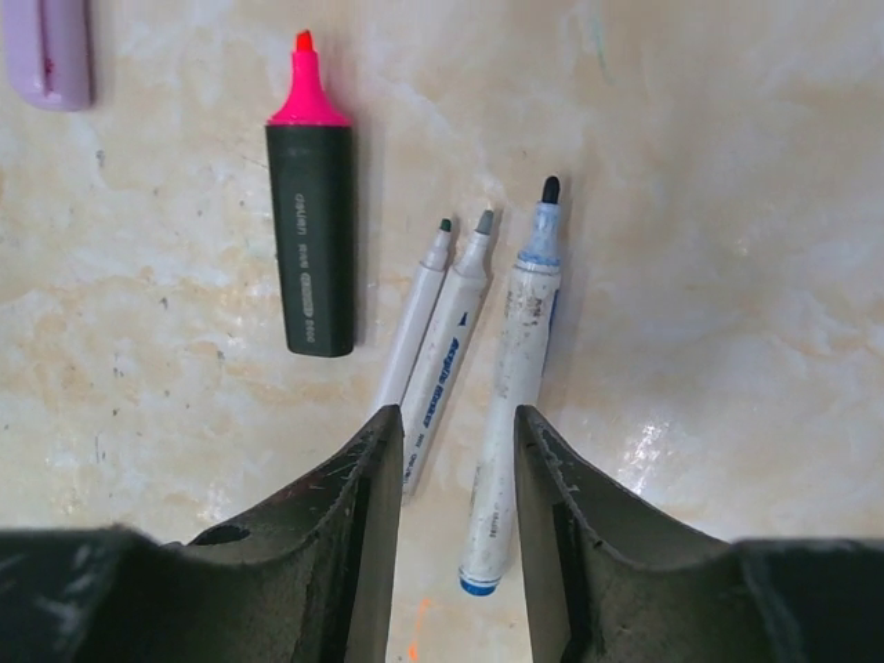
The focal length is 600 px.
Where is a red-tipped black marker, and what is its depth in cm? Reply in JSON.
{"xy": [310, 134], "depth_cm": 17.7}
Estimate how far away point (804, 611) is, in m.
0.03
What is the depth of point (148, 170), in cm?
21.3
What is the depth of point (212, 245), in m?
0.21
